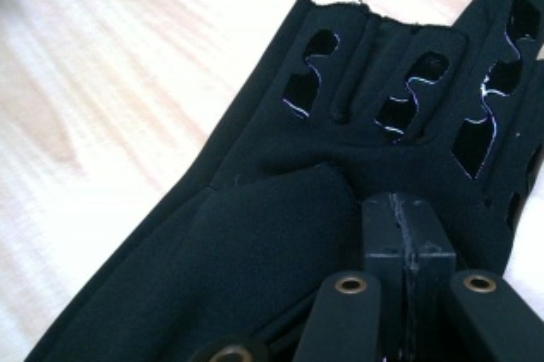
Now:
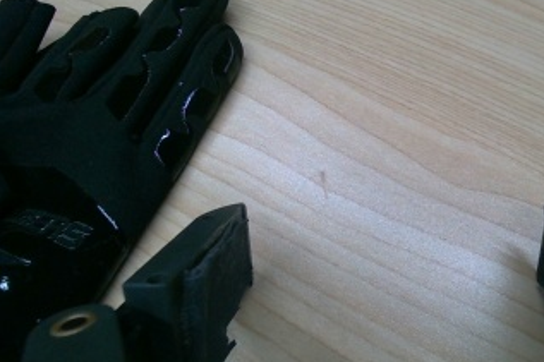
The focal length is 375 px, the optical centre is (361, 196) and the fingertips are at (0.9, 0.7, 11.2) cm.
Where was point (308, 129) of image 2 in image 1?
out of view
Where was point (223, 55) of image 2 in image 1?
out of view
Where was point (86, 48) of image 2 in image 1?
[426, 79]
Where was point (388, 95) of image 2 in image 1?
out of view
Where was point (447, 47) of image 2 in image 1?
out of view
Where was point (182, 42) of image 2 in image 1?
[524, 83]
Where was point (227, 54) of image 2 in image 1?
out of view
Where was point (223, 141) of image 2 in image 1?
out of view
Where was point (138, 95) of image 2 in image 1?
[487, 147]
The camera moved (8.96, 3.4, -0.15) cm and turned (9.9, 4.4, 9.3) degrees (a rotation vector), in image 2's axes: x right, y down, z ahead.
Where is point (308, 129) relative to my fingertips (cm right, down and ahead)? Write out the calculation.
In image 1: out of view, so can't triangulate
Depth by eye ~ 12.7 cm
Right of the camera = (x - centre x) * depth / focal length = (308 - 361) * 12.7 / 375 = -1.8 cm
Down from the camera = (y - centre y) * depth / focal length = (129 - 196) * 12.7 / 375 = -2.3 cm
From the fingertips = (right, down, depth) - fingertips = (-1.8, -2.3, 12.7) - (0.9, 0.7, 11.2) = (-2.7, -3.0, 1.5) cm
Between the fingers? no
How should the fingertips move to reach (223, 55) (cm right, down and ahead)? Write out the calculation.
In image 1: out of view, so can't triangulate
Depth by eye ~ 13.4 cm
Right of the camera = (x - centre x) * depth / focal length = (223 - 361) * 13.4 / 375 = -4.9 cm
Down from the camera = (y - centre y) * depth / focal length = (55 - 196) * 13.4 / 375 = -5.0 cm
From the fingertips = (right, down, depth) - fingertips = (-4.9, -5.0, 13.4) - (0.9, 0.7, 11.2) = (-5.8, -5.7, 2.2) cm
Between the fingers? no
